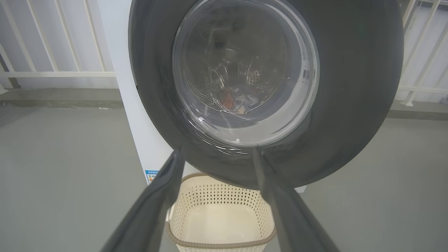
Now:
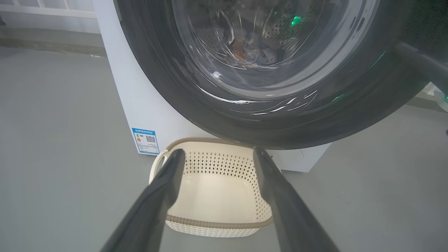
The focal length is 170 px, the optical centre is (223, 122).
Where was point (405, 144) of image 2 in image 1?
[390, 154]
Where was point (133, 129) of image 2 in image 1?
[146, 171]
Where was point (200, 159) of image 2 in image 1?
[205, 191]
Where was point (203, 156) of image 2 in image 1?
[207, 188]
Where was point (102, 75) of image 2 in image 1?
[111, 125]
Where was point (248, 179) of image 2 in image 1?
[250, 205]
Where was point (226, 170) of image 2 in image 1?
[229, 199]
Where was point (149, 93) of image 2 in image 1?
[159, 140]
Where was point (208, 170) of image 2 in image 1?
[213, 201]
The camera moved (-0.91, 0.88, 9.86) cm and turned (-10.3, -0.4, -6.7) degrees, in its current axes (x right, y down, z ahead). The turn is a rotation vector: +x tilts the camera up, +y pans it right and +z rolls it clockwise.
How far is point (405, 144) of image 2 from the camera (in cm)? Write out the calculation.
Match in image 1: (390, 154)
Lens distortion: too large to triangulate
Depth by eye ≈ 78.4 cm
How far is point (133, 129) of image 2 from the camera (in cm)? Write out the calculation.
Match in image 1: (146, 171)
Lens distortion: small
Without the rotation = (146, 171) rotated by (10.3, 0.4, 6.7) degrees = (146, 130)
Parallax in x = 146 - 133 = 13 px
Pixels from centre = 146 - 223 = -77 px
Depth = (focal length × move right - pixels from centre × move ahead) / parallax = (170 × (-0.91) - (-77) × 9.86) / 13 = (-154.7 - (-759.22)) / 13 = 604.52 / 13 = 46.5 cm
